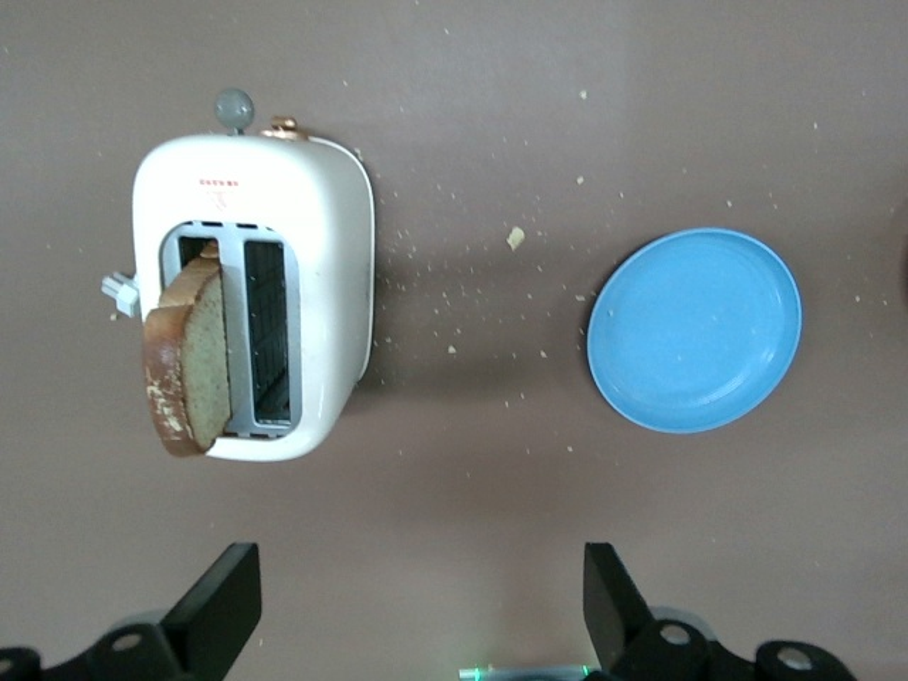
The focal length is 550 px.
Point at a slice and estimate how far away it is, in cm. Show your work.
Position in the image: (185, 346)
Edge pixels: (179, 275), (192, 454)
Span in pixels = √((192 − 179)² + (454 − 275)²) = 179 px
True span ≈ 10.6 cm
Distance from the camera = focal length × true span ÷ span in pixels = 550 × 10.6 ÷ 179 = 32.6 cm
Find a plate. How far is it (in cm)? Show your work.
Position in the image: (695, 322)
Edge pixels: (616, 408), (772, 252)
Span in pixels = √((772 − 616)² + (408 − 252)²) = 221 px
True span ≈ 19.8 cm
Distance from the camera = focal length × true span ÷ span in pixels = 550 × 19.8 ÷ 221 = 49.3 cm
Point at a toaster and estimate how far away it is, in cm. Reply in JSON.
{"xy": [281, 197], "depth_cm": 33.3}
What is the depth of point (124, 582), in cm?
63.0
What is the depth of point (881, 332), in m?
0.527
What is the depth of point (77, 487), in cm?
58.8
